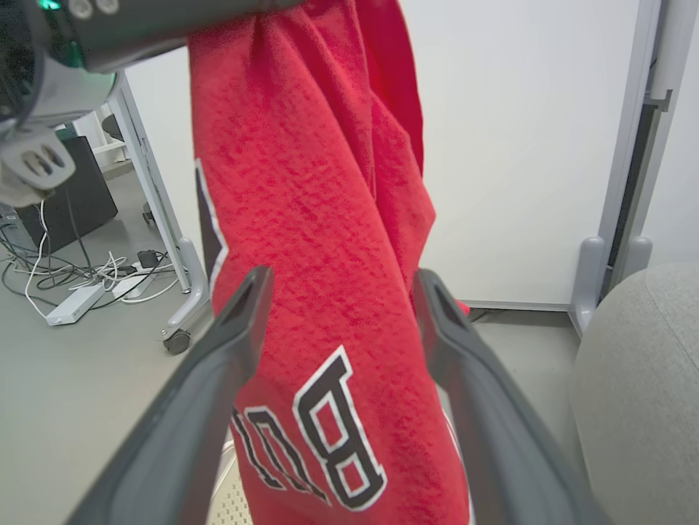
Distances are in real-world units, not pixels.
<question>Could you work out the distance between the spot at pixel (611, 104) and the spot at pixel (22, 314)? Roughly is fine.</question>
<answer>That's roughly 172cm.</answer>
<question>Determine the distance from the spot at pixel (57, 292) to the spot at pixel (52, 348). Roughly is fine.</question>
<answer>About 38cm, straight-line.</answer>
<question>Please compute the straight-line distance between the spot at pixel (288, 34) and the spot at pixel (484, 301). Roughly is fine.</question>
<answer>I'd say 78cm.</answer>
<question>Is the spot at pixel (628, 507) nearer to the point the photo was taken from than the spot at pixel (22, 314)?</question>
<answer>yes</answer>
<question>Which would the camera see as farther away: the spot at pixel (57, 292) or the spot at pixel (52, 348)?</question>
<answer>The spot at pixel (57, 292), I'd say.</answer>
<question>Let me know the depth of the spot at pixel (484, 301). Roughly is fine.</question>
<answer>Approximately 81cm.</answer>
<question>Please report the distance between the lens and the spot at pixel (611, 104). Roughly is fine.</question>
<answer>Maybe 56cm.</answer>
